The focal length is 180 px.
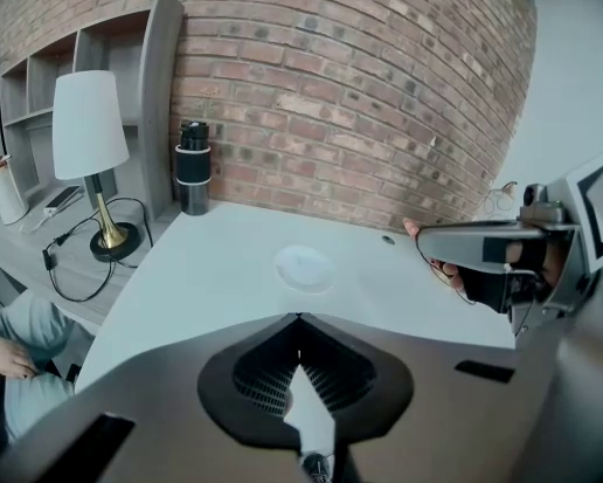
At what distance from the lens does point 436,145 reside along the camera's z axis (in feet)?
1.631

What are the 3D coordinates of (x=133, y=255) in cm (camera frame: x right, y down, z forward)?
(-39.1, 3.9, 32.0)

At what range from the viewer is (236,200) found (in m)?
0.569

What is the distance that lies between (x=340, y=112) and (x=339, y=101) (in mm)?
33

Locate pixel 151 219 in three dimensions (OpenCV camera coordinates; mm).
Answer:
(-437, -59, 419)

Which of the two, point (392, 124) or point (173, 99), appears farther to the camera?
point (392, 124)

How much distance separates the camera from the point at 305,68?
342 mm

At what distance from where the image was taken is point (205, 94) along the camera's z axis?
352 mm

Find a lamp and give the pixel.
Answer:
(88, 126)

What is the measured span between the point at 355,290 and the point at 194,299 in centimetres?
34.7

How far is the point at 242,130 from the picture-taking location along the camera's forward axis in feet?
1.417

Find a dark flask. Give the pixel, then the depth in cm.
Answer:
[193,166], 36.9 cm

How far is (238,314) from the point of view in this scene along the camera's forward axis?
29.4 cm

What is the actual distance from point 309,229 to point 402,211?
0.411 metres

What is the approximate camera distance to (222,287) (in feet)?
1.065

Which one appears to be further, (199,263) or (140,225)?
(140,225)

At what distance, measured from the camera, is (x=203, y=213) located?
1.567 feet

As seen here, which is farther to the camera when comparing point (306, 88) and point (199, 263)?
point (306, 88)

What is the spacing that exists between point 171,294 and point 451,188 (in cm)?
100.5
